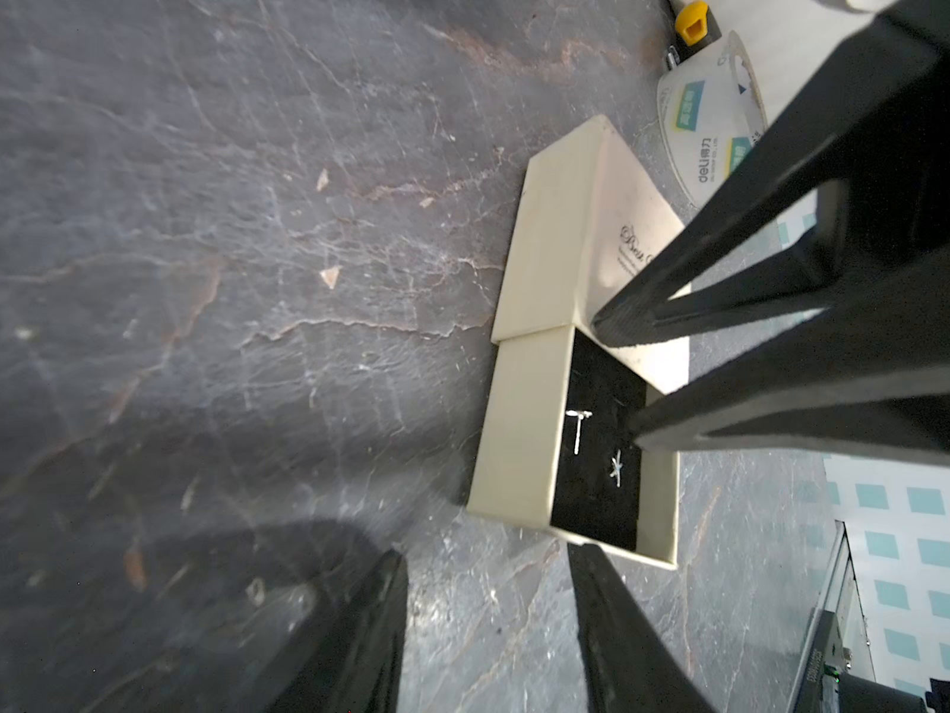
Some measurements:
Suppose you drive the end effector forward by 10 centimetres. Would you still come up short of the cream cardboard jewelry box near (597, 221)?
no

What lateral correction lines the TCP up with the cream cardboard jewelry box? Answer in cm. Use a full sentence.
The lateral shift required before the jaws line up with the cream cardboard jewelry box is 3.5 centimetres to the right.

In the gripper frame, how far must I translate up or down so I'm aligned with the cream cardboard jewelry box? Answer in cm. Use a full sentence.
Seen from the wrist camera, the cream cardboard jewelry box sits off the gripper axis vertically, at 6.3 centimetres up.

